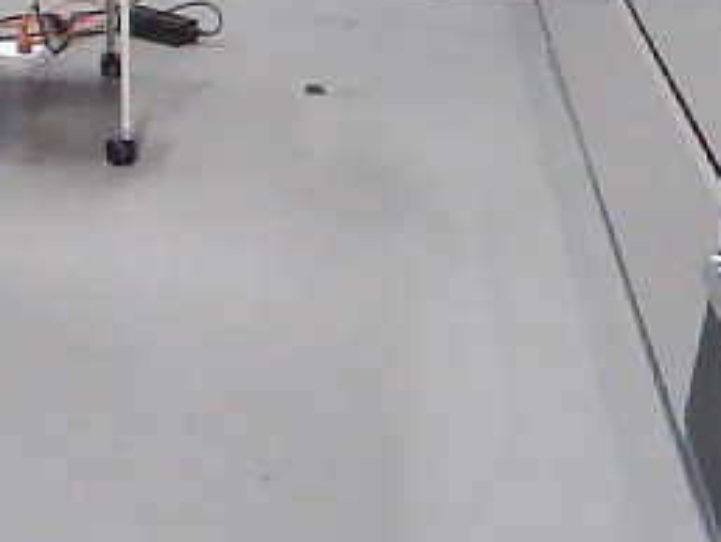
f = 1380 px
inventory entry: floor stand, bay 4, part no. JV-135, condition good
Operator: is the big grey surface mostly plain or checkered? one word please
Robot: plain
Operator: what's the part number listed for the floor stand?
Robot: part no. JV-135
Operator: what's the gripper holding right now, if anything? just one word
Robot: nothing
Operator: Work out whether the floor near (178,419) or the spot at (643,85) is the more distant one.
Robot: The spot at (643,85)
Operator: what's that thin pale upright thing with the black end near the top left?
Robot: it's a leg of some kind of stand or furniture.
